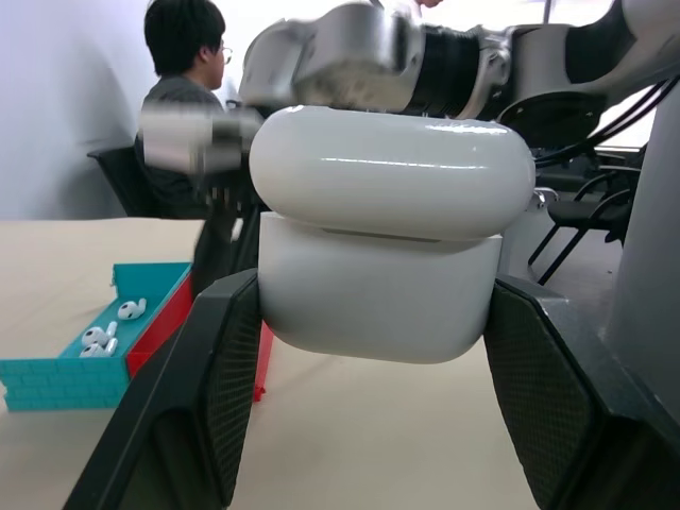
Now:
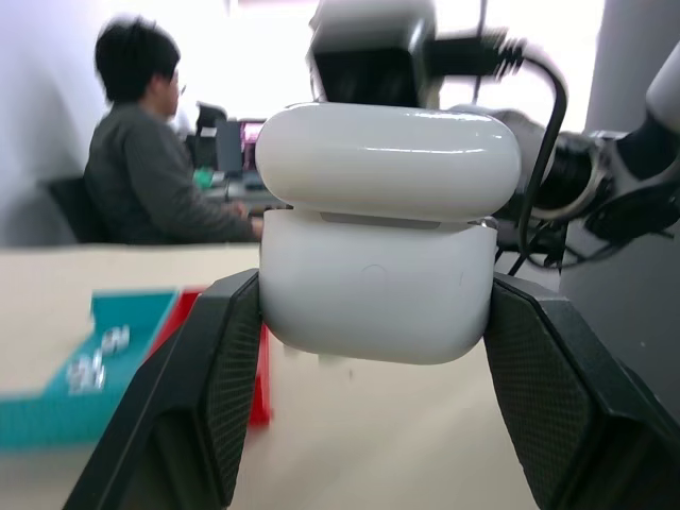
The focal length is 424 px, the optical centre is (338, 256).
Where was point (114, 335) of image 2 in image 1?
[130, 306]
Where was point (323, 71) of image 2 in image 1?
moved
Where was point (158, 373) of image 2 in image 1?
on the gripper
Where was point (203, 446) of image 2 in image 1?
on the gripper
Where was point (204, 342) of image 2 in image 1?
on the gripper
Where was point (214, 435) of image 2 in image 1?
on the gripper
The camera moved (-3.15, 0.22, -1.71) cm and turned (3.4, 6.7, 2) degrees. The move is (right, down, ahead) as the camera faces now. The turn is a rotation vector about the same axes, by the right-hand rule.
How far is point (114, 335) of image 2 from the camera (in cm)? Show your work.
Match in image 1: (130, 306)
Lens distortion: small
Corrected for the turn = (130, 306) rotated by (-3.4, -6.7, -2) degrees = (64, 345)
Disparity in x = 64 - 114 = -50 px
Pixels from centre = 64 - 338 = -274 px
Depth = (focal length × move right - pixels from centre × move ahead) / disparity = (424 × (-3.15) - (-274) × (-1.71)) / (-50) = (-1335.6 - 468.54) / (-50) = -1804.14 / (-50) = 36.1 cm
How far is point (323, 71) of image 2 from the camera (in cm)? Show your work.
Match in image 1: it moved, so can't triangulate
Estimated depth ≈ 16.2 cm
